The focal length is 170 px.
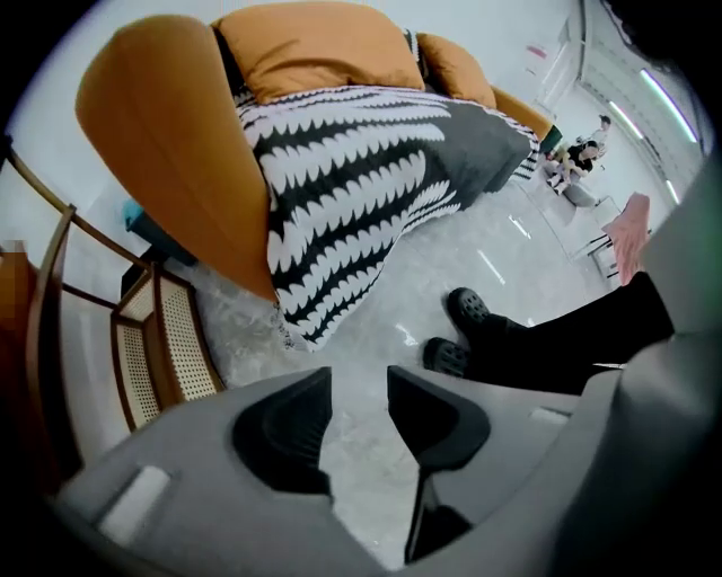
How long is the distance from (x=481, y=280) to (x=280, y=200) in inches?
26.62

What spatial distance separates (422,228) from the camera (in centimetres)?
61.1

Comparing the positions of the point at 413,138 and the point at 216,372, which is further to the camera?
the point at 216,372

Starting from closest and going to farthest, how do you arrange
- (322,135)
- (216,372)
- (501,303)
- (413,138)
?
(322,135) < (413,138) < (216,372) < (501,303)

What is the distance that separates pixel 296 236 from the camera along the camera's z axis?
0.162 meters

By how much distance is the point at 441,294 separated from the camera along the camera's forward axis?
0.525 metres

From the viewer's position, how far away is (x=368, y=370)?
17.19 inches

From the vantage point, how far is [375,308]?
492mm

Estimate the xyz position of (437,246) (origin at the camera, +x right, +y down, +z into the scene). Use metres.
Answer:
(0.279, -0.146, 0.590)

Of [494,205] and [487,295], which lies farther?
[494,205]

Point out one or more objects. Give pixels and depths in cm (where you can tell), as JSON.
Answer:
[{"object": "black-and-white patterned blanket", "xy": [349, 180], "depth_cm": 17.8}, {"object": "wooden rattan shelf", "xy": [158, 339]}, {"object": "orange sofa", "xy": [169, 136]}]

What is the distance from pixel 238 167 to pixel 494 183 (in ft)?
2.746

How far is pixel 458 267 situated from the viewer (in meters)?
0.569

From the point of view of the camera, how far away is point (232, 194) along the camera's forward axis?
10.6 centimetres

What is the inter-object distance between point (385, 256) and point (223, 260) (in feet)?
0.727

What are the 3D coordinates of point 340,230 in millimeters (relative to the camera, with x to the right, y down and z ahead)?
(-27, -70, 207)

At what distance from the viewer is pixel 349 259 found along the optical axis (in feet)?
0.809

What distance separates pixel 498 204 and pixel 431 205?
799 mm
